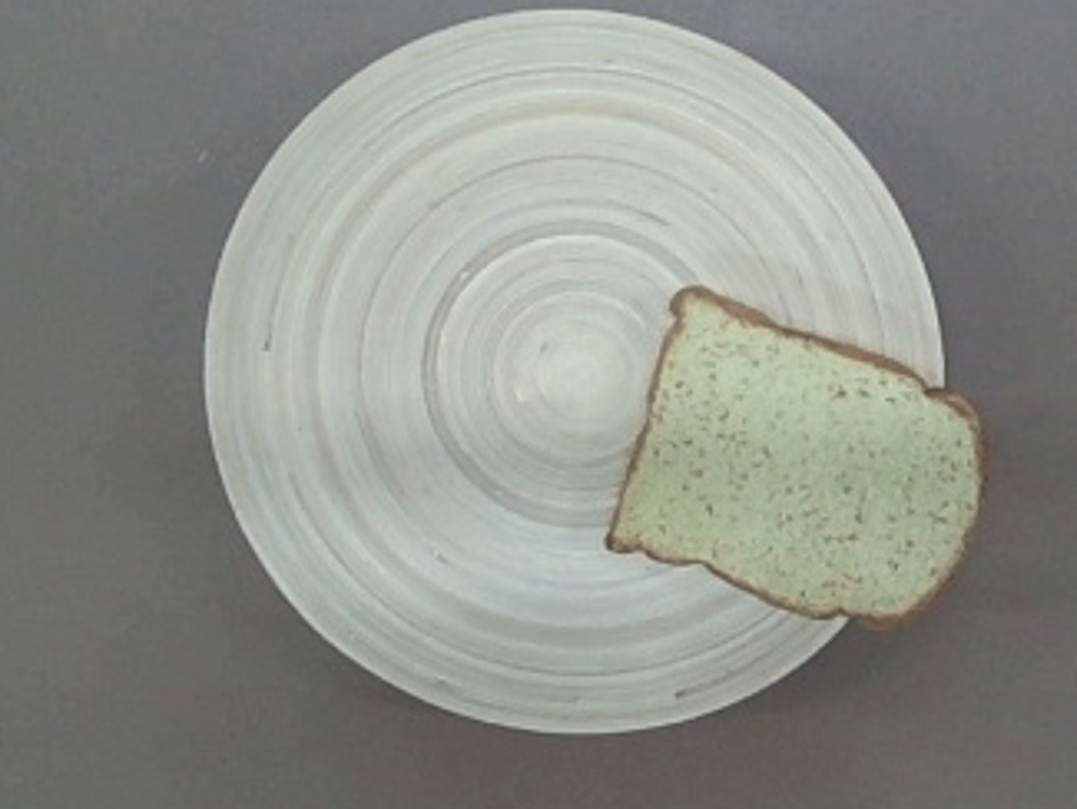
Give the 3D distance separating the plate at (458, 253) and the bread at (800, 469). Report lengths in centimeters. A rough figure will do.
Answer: 17cm
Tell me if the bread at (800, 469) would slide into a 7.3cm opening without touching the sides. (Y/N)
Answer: N
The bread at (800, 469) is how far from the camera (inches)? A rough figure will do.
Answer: 21in
